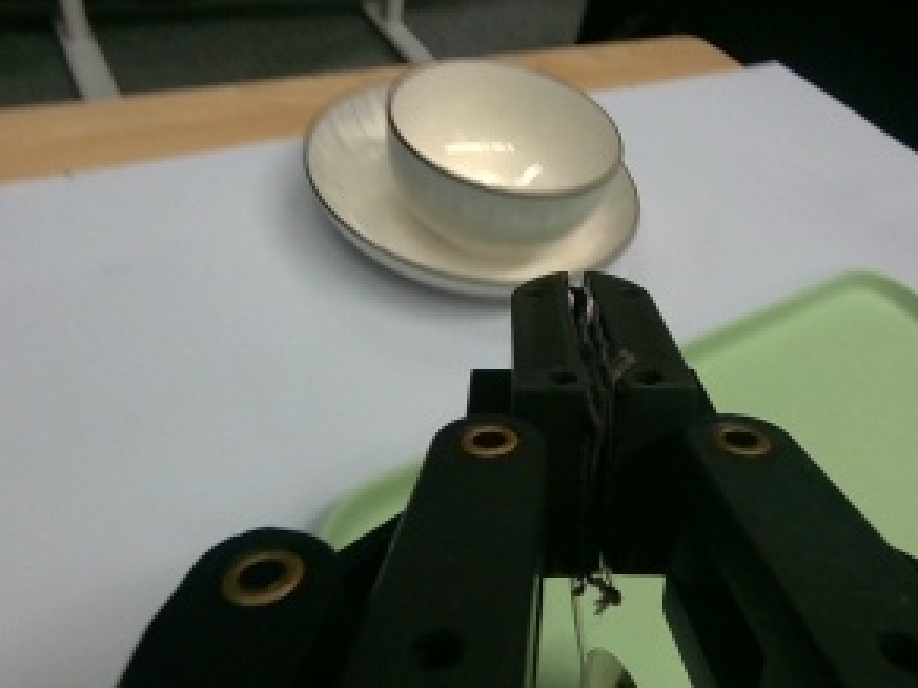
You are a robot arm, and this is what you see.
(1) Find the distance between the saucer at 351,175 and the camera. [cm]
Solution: 37.2 cm.
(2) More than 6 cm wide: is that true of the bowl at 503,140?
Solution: Yes.
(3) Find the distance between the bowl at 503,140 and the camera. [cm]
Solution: 36.9 cm.
